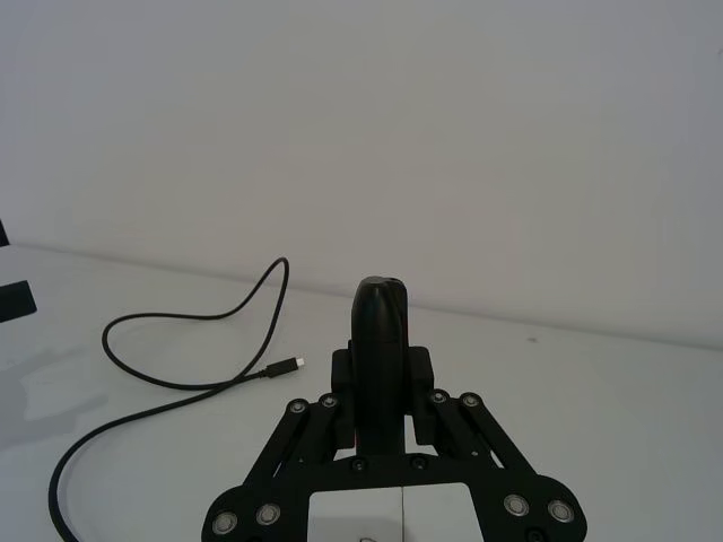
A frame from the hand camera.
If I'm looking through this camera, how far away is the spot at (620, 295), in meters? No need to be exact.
0.49 meters

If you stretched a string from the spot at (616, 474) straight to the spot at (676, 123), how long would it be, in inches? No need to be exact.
12 inches

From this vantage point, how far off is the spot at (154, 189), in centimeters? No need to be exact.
61 centimeters

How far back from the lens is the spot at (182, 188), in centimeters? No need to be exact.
59 centimeters

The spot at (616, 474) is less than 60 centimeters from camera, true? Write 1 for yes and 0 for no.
1

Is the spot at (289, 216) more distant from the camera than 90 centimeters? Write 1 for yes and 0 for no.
0

